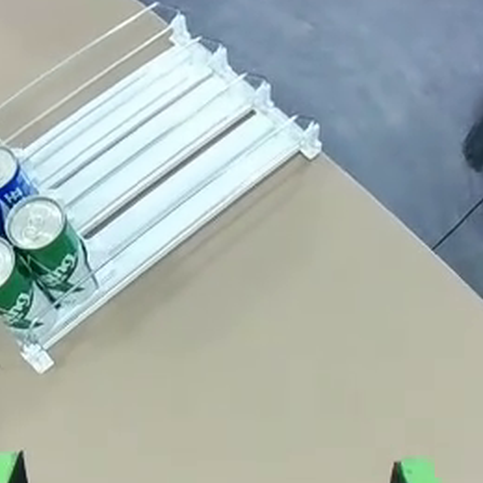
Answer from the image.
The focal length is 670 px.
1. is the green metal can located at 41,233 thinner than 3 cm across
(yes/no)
no
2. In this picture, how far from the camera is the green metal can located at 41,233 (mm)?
545 mm
